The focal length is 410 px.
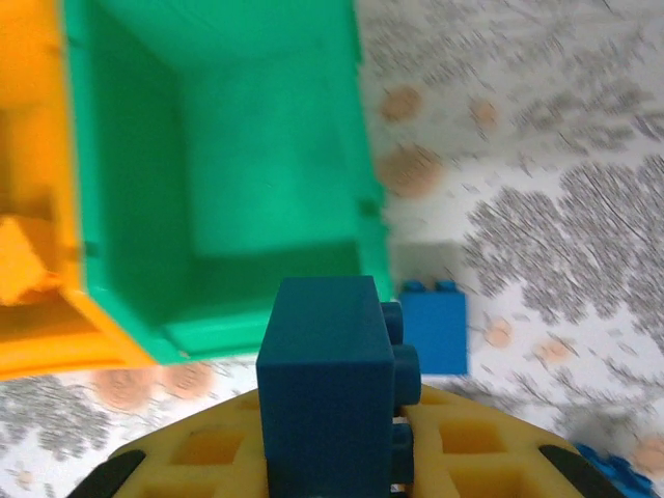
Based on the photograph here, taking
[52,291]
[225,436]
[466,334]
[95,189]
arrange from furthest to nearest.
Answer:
[52,291]
[466,334]
[95,189]
[225,436]

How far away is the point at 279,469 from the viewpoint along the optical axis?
63 millimetres

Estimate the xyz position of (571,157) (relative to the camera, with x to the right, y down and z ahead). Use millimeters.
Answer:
(124, -48, 211)

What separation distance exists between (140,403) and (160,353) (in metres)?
0.07

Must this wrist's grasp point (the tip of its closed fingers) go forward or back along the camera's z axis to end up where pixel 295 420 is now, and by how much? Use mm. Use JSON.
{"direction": "back", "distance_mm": 33}

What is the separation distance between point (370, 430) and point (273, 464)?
0.02 meters

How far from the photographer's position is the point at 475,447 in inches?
2.83

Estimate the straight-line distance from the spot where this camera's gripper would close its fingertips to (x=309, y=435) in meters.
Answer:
0.03

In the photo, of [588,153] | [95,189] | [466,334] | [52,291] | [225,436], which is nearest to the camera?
[225,436]

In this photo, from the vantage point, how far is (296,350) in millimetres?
62

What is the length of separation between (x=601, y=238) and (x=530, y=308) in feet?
0.17

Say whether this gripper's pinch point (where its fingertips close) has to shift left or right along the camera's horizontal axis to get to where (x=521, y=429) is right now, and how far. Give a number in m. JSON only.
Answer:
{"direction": "right", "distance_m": 0.030}

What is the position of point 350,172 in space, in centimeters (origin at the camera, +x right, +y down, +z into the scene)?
(0.6, -2.8, 14.9)

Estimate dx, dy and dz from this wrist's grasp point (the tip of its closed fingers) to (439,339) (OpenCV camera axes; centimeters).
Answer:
(4.7, 0.6, 9.3)

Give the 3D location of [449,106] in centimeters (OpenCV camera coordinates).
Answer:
(6.3, -7.8, 22.2)

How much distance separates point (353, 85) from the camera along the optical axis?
5.94 inches

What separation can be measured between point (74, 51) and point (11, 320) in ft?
0.53

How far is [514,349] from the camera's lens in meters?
0.21

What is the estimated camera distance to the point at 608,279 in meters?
0.21

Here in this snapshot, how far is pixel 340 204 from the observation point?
0.23m

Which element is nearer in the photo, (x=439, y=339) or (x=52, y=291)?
(x=439, y=339)

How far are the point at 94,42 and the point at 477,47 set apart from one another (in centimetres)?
19.0

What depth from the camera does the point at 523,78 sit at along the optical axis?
21.7cm

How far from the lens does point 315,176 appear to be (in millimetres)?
228

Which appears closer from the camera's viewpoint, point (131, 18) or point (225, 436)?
point (225, 436)

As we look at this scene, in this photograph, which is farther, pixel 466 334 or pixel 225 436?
pixel 466 334
